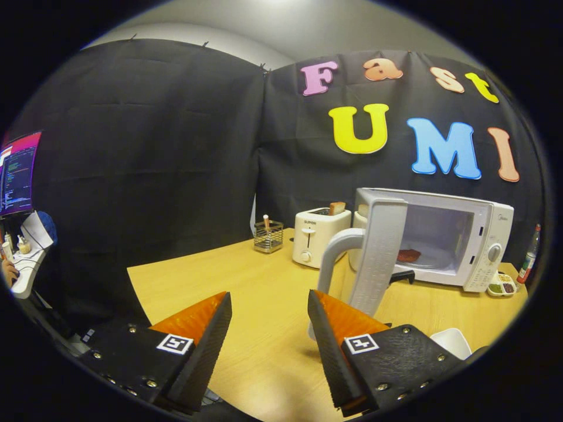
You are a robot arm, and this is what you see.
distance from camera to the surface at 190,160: 75.6 cm
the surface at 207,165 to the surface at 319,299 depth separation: 70.7 cm
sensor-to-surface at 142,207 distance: 61.1 cm
